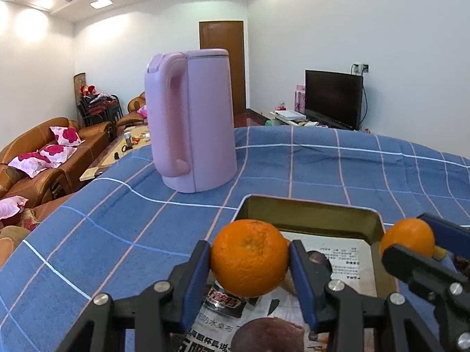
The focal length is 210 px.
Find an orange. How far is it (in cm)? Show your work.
Pixel: (250, 249)
Endpoints: (210, 258), (288, 258)
Apparent span = 288 - 210 = 78 px
Physical span ≈ 4.2 cm
Depth = focal length * physical span / apparent span = 210 * 4.2 / 78 = 11.3 cm
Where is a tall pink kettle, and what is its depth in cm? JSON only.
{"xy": [188, 91], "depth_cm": 24.9}
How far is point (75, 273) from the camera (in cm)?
16.5
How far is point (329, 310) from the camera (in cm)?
6.7
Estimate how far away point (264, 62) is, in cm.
305.6
